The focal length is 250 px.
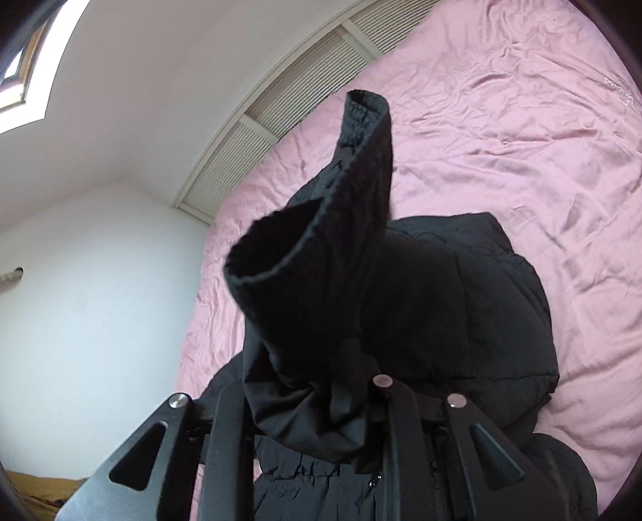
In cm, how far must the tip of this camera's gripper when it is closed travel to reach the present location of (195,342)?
74.0

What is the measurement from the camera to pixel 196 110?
3.178ft

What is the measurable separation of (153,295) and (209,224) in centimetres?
69.8

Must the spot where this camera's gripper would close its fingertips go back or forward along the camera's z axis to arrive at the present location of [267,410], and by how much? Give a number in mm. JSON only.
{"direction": "back", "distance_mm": 60}

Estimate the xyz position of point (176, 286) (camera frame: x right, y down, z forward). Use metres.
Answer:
(-0.804, 0.084, 1.231)

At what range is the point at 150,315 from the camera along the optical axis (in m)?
1.026

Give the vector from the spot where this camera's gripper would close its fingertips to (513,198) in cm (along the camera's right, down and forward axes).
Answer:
(26.1, -13.5, 11.6)

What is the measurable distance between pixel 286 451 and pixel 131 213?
1.540 m

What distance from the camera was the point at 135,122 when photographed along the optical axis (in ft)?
2.887

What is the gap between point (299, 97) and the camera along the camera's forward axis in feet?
3.394

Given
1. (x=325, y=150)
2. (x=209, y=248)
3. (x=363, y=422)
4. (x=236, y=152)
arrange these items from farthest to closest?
(x=236, y=152) → (x=209, y=248) → (x=325, y=150) → (x=363, y=422)

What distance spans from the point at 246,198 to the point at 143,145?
2.731ft

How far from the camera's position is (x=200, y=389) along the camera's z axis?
1.877 feet

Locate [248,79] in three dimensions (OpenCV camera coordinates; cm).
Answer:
(-34.5, -94.6, 90.8)

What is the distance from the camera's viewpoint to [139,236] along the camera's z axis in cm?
115.5

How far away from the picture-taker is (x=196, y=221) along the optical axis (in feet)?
5.146

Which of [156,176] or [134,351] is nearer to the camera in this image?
[134,351]

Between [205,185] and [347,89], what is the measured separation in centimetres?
105.1

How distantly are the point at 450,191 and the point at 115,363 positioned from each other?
1295 millimetres

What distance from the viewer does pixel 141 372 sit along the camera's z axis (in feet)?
2.772

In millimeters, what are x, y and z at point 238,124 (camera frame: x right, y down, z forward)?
(-426, -785, 1096)

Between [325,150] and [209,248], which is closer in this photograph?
[325,150]

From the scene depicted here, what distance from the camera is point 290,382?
75 millimetres

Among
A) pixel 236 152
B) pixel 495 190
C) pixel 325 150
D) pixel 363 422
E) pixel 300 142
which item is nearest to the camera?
pixel 363 422

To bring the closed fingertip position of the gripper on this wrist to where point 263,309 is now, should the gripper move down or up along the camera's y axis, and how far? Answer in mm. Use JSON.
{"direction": "up", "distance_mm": 27}

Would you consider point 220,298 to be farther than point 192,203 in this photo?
No

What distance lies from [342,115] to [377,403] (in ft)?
2.673
